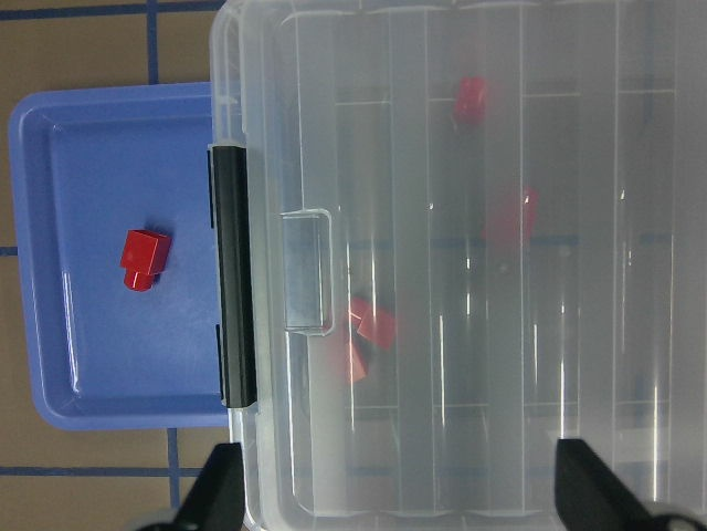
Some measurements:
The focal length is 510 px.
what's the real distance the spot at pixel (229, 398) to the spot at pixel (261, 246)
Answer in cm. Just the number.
10.5
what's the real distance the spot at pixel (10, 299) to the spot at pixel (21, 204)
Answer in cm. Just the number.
10.7
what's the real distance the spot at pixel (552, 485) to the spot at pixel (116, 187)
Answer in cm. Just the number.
46.5
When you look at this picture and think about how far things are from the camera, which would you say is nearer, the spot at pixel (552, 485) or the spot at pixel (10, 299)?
spot at pixel (552, 485)
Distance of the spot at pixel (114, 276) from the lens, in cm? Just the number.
52.1
